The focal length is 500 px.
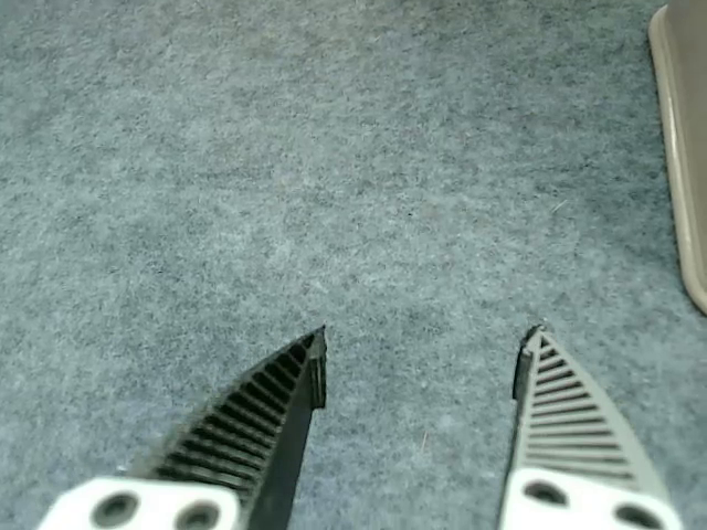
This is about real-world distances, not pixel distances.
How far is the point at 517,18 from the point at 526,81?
0.04 m

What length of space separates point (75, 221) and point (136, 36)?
0.375ft

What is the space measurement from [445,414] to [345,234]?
7.6 cm

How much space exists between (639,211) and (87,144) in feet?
0.78

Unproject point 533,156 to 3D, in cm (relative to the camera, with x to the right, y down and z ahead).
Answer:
(7.0, -4.1, 19.3)

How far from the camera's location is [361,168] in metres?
0.20

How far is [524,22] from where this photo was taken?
224mm

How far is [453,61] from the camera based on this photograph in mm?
221

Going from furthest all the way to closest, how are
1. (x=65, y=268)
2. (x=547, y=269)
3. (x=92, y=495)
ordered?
(x=65, y=268) → (x=547, y=269) → (x=92, y=495)

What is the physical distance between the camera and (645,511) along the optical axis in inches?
2.69

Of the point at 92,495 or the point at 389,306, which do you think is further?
the point at 389,306

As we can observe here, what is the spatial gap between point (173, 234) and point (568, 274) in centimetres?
15.3

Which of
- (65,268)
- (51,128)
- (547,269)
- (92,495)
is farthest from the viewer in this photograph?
(51,128)

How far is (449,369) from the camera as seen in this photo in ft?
0.54

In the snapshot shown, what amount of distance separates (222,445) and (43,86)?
258mm

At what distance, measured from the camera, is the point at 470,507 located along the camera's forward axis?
0.474ft

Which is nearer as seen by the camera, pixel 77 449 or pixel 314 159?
pixel 77 449

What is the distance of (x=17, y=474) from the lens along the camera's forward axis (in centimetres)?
17.3

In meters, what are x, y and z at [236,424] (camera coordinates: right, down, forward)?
(-0.021, 0.030, 0.091)

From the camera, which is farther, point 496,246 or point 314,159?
point 314,159

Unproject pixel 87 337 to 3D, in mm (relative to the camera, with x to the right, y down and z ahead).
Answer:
(-102, 29, 192)

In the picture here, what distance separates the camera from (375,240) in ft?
0.62

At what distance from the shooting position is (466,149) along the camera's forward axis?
0.656ft
